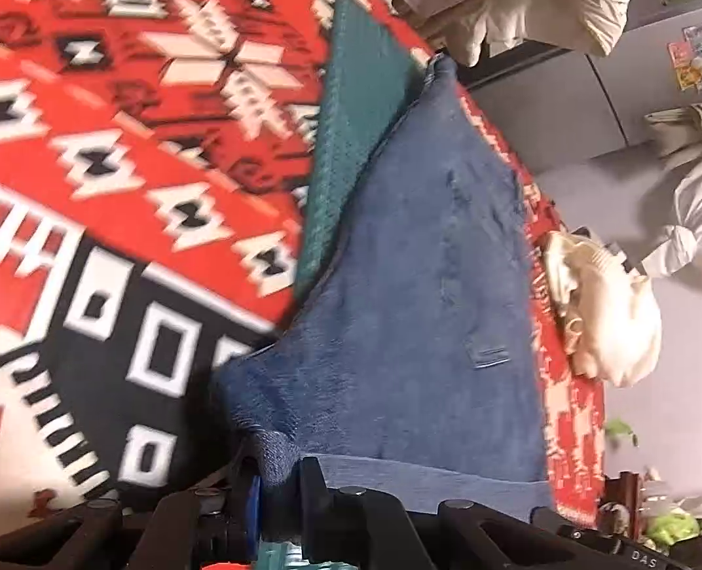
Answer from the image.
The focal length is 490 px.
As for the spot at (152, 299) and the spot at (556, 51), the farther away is the spot at (556, 51).
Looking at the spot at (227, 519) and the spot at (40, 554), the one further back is the spot at (227, 519).
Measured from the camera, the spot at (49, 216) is 14.2 centimeters away.
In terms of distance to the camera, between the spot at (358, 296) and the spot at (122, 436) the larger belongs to the spot at (358, 296).
